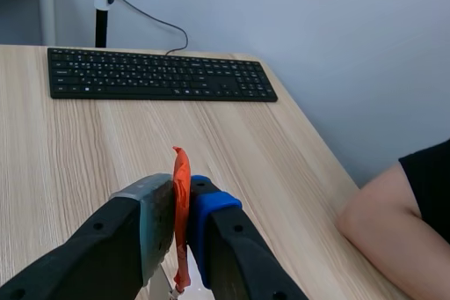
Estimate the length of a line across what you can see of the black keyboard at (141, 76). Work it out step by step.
Actual span ≈ 41.3 cm
Edge pixels: (49, 73), (269, 81)
Span in the image = sqrt((269 - 49)^2 + (81 - 73)^2) = 220 px
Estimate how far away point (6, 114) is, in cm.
48.9
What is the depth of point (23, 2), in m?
0.852
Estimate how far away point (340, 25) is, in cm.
69.3
